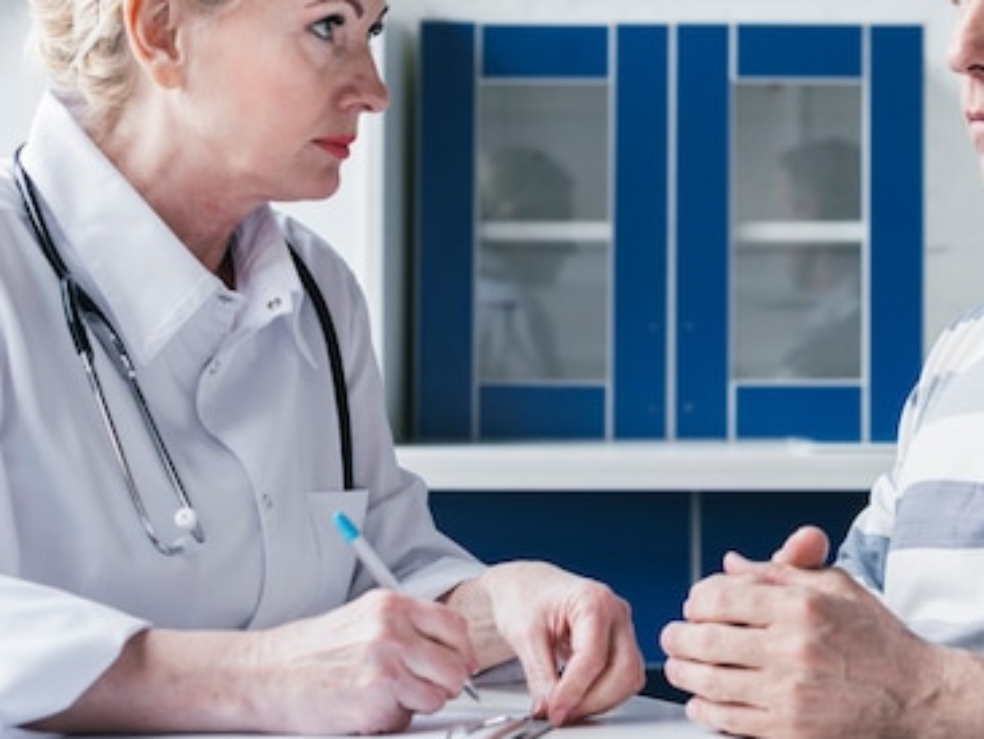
[request] What's the distance from my viewpoint to the stethoscope at (119, 353) in feet? Leave out the unit.
[reply] 6
[request] Does the width of the stethoscope at (119, 353) exceed 1 ft? (Y/N)
[reply] N
